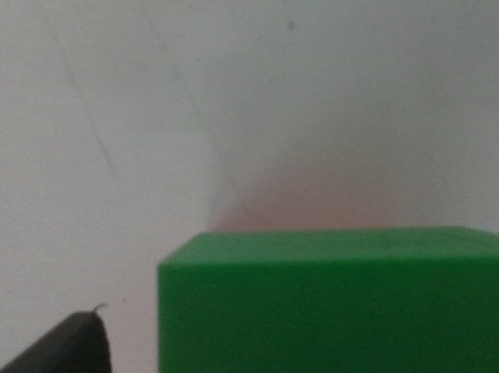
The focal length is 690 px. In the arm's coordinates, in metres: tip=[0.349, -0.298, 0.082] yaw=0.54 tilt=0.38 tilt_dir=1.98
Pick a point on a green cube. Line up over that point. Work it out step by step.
Green cube: at (367, 338)
Going straight down, the gripper lands at: (331, 347)
Error right in the image ≈ 0.002 m
Error up in the image ≈ 0.008 m
Image right, in the arm's axes = (cos(yaw), sin(yaw)) = (cos(0.54), sin(0.54)) = (0.858, 0.514)
Image up, in the arm's axes = (-sin(yaw), cos(yaw)) = (-0.514, 0.858)
Move = error right × image right + error up × image up = 0.002 × (0.858, 0.514) + 0.008 × (-0.514, 0.858) = (-0.002, 0.008) m
Target = tip + move = (0.349, -0.298) + (-0.002, 0.008) = (0.347, -0.290) m
Distance to move = √((-0.002)² + 0.008²) = 0.008 m
Lined up before the move (within 0.02 m)? 0.008 < 0.02, so yes
